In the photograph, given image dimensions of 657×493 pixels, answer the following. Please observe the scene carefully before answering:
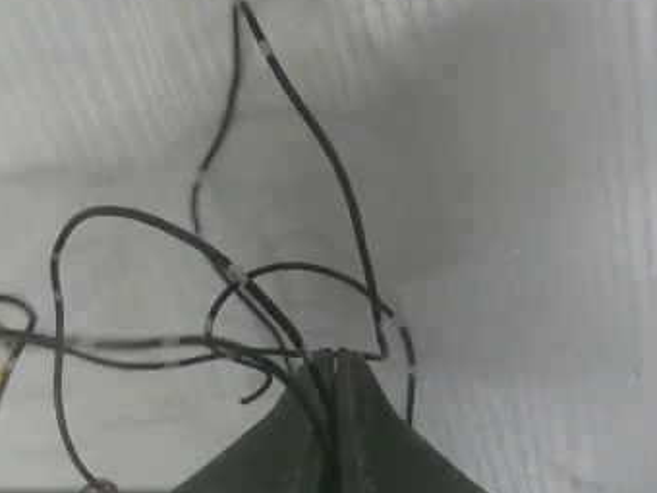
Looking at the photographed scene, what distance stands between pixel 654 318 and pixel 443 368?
4.4 centimetres

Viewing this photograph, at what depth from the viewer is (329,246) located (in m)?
0.156

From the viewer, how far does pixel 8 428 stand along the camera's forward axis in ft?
0.659

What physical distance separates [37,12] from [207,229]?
55 millimetres

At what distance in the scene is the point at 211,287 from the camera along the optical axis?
16.7cm

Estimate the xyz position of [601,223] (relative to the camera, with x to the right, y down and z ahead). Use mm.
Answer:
(52, -5, 141)

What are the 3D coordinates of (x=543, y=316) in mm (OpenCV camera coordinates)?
(44, 14, 151)

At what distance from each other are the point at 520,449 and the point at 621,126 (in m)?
0.073

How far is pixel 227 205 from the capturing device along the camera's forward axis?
159mm

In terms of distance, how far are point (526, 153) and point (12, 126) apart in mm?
110

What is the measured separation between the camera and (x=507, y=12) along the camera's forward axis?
0.132 metres

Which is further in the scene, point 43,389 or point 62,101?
point 43,389

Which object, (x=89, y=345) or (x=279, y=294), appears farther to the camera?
(x=89, y=345)

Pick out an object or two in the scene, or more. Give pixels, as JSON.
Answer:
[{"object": "black cable", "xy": [296, 107]}]

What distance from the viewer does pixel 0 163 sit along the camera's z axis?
0.171 metres

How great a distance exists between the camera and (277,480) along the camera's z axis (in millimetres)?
83

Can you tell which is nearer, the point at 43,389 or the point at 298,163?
the point at 298,163

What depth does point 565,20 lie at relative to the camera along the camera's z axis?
131 millimetres
